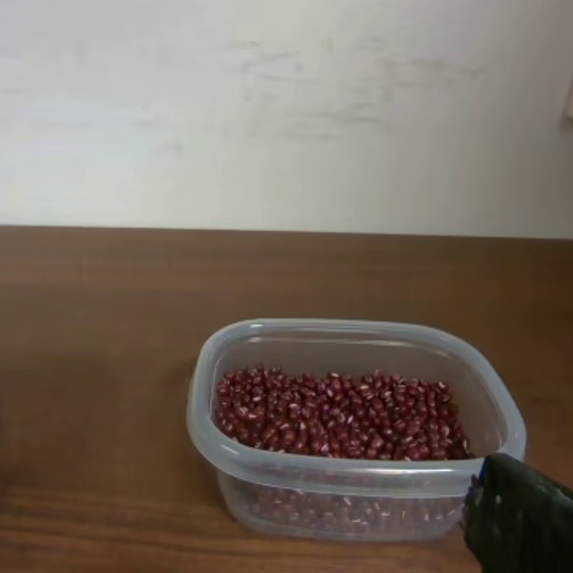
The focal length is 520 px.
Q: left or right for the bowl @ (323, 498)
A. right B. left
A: A. right
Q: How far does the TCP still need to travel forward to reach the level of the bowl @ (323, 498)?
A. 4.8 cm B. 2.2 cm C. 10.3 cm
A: C. 10.3 cm
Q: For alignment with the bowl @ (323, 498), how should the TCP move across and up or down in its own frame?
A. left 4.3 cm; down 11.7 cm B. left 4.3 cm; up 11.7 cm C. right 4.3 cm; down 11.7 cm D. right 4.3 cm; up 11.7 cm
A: C. right 4.3 cm; down 11.7 cm
